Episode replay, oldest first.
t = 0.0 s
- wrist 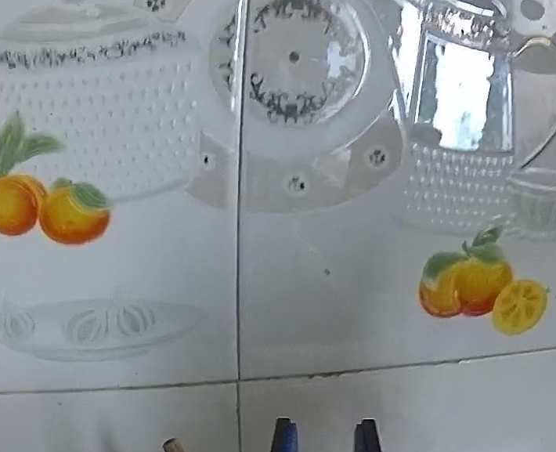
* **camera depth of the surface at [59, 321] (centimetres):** 22
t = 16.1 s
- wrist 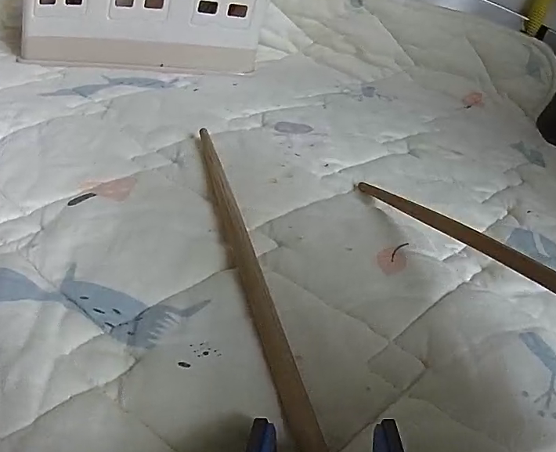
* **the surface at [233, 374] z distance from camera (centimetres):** 14
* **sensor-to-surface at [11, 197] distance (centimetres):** 19
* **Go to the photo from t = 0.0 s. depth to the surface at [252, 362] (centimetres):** 24
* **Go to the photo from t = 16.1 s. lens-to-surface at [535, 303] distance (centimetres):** 20
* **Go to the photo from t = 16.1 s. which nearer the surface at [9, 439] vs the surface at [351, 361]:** surface at [9, 439]
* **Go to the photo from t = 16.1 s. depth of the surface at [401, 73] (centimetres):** 44
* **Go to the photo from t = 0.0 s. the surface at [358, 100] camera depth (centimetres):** 23
